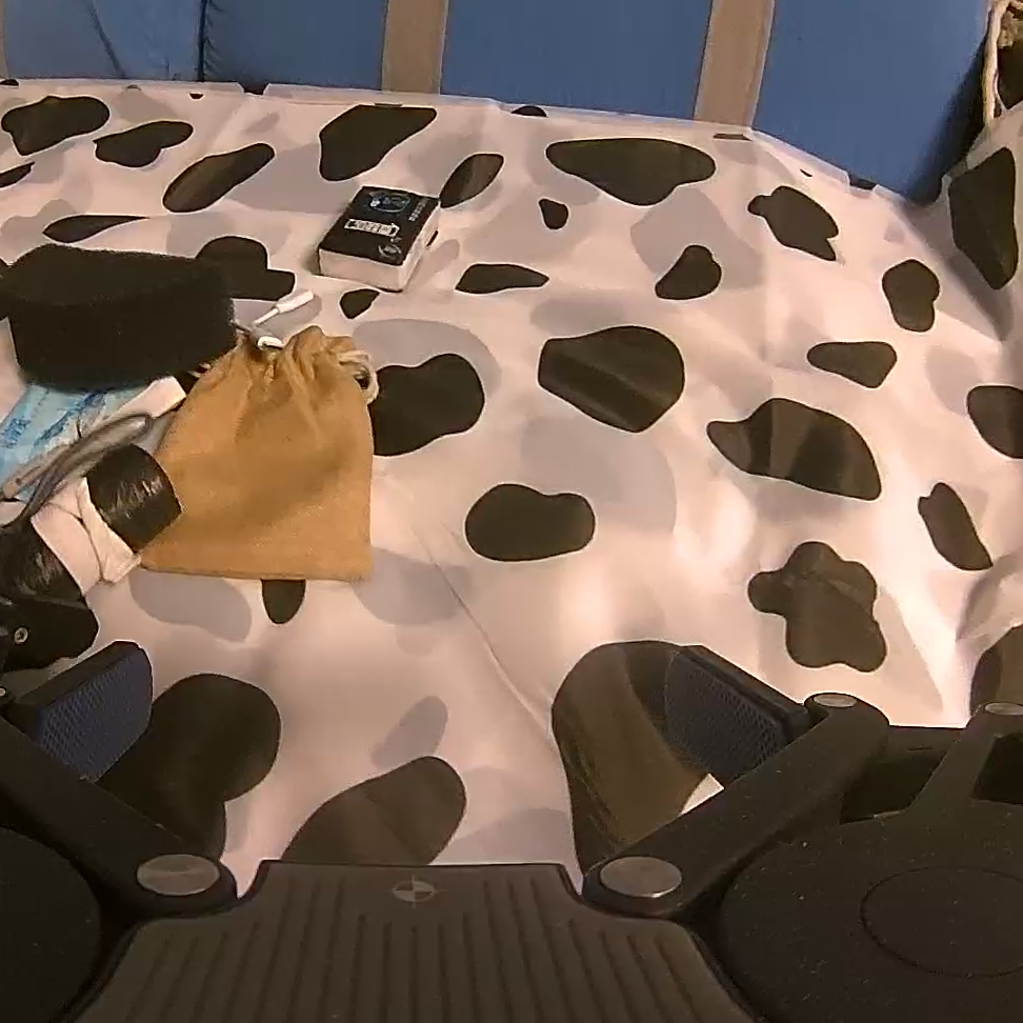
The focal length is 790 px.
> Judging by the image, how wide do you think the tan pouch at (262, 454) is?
Something like 3.5in.
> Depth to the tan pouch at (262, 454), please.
12.7in, roughly.
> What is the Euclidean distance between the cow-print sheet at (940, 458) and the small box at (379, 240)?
roughly 12.6in
